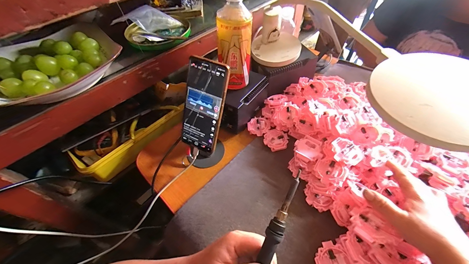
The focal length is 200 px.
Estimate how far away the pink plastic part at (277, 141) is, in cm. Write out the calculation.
Opposite edges: (263, 140), (288, 140)
Physical size across the line of sight ~ 5.6 cm
Apparent size = 288 - 263 = 25 px
Distance = focal length * physical size / apparent size = 200 * 5.6 / 25 = 44.8 cm
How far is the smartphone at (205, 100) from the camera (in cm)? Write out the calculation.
Opposite edges: (217, 61), (201, 155)
Physical size across the line of sight ~ 16.9 cm
Apparent size = sqrt((217 - 201)**2 + (155 - 61)**2) = 95 px
Distance = focal length * physical size / apparent size = 200 * 16.9 / 95 = 35.6 cm
